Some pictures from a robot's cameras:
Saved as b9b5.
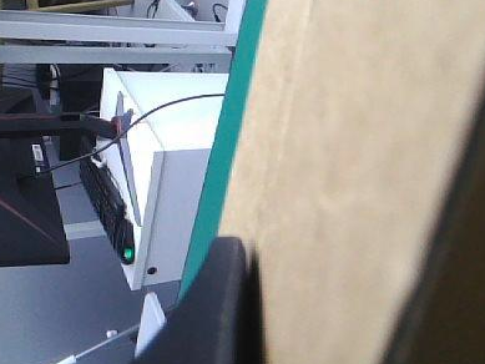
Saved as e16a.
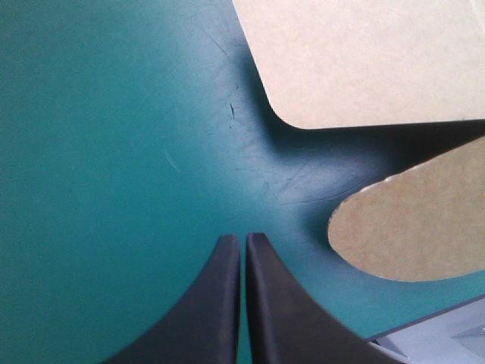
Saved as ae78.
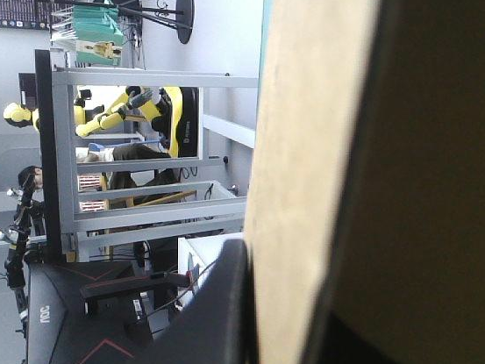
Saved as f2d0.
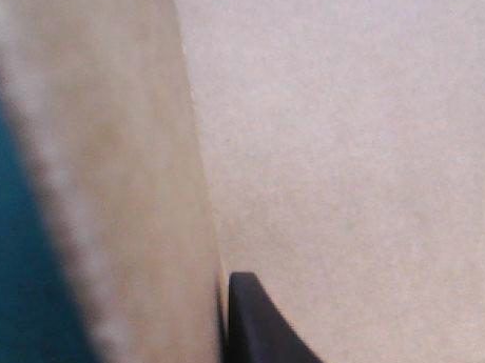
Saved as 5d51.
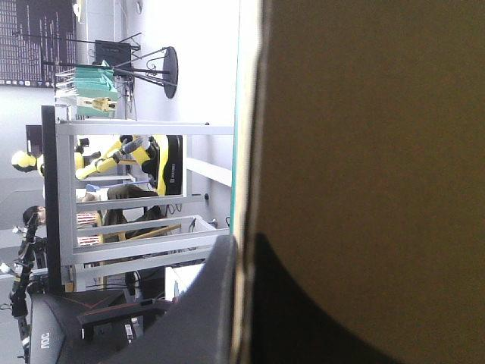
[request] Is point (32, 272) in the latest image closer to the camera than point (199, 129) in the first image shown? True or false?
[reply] False
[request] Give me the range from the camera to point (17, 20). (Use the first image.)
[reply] 179cm
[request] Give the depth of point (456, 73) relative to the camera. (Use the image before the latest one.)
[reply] 16cm
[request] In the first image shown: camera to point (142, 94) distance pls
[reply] 164cm
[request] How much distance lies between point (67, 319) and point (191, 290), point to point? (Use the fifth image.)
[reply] 172cm
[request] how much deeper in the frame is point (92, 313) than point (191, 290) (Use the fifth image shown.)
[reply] 139cm
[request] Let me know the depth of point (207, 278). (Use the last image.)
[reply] 9cm
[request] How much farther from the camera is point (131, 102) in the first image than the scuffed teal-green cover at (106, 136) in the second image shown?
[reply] 136cm
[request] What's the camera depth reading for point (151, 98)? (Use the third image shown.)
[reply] 335cm
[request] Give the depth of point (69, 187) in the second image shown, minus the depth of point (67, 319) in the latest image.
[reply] -129cm
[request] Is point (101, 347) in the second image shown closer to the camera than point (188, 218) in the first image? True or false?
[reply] True
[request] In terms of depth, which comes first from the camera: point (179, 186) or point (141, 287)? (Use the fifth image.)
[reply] Point (141, 287)
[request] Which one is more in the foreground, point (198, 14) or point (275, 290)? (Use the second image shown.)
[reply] Point (275, 290)
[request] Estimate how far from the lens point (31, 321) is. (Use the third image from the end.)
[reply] 148cm
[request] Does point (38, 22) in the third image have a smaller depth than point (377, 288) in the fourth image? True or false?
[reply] False
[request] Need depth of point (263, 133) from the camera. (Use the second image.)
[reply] 25cm
